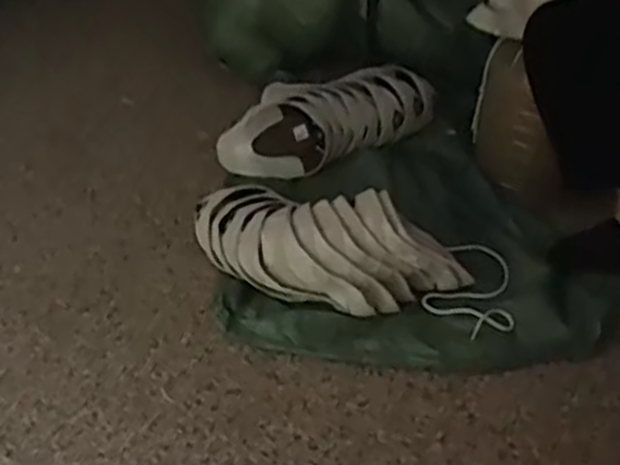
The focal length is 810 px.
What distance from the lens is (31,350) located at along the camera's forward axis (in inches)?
48.13

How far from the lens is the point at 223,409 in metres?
1.134

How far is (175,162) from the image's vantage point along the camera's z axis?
1670mm

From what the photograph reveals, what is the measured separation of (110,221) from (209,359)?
0.427 metres

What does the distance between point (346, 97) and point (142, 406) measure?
0.784 m

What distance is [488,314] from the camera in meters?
1.236

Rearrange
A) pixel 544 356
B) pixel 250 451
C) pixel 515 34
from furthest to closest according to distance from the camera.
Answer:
1. pixel 515 34
2. pixel 544 356
3. pixel 250 451

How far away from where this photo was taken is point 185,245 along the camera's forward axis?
1.423 metres

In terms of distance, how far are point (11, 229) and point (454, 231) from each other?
81.4 centimetres

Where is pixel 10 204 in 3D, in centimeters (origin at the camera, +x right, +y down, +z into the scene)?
(-57.3, -5.3, 154.5)

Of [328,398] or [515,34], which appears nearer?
[328,398]

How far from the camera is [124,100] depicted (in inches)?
76.12

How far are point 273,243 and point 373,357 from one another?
23.2cm

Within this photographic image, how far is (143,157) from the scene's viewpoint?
1.703 m

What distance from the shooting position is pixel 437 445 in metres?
1.092

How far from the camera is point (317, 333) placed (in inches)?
49.03

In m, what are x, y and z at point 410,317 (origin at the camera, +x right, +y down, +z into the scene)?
(0.157, 0.132, 1.267)

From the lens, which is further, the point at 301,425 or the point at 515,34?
the point at 515,34

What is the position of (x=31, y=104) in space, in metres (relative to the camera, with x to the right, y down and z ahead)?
(-0.658, -0.303, 1.906)

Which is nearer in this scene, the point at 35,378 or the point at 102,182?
the point at 35,378

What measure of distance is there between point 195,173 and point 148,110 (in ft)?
1.163

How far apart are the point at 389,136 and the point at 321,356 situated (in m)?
0.646

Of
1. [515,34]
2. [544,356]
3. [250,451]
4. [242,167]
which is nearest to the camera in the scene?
[250,451]
